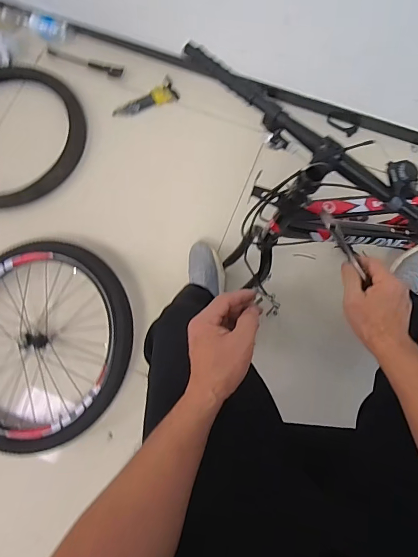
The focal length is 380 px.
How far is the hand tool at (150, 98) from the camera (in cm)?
119.9
